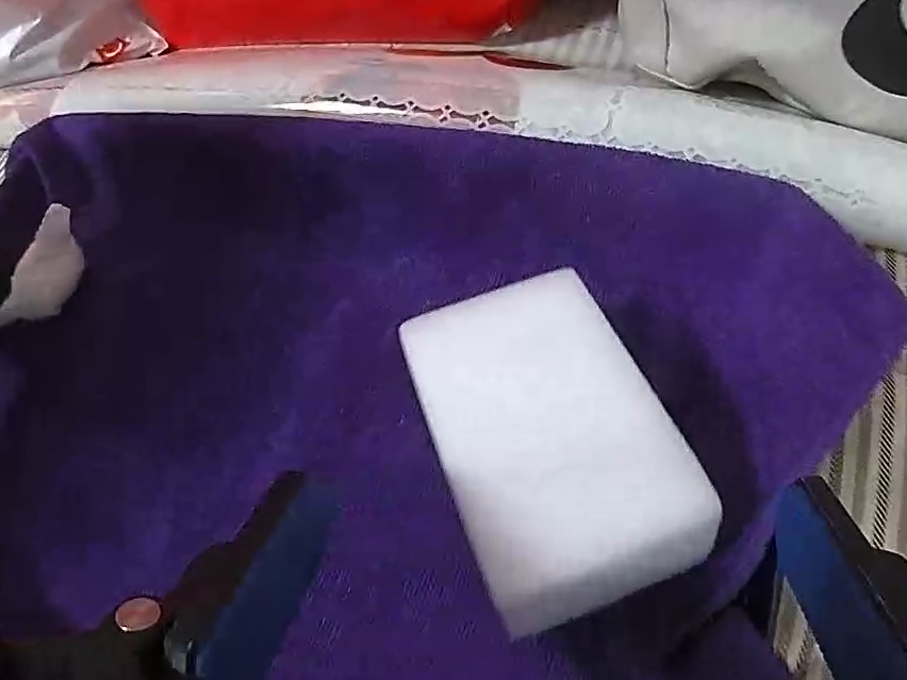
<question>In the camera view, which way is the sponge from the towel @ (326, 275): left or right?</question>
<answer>right</answer>
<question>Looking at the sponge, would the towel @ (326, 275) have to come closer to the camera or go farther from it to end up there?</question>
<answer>closer</answer>
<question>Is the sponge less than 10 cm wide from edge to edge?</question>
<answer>yes</answer>
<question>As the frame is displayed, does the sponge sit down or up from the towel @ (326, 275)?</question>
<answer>down</answer>
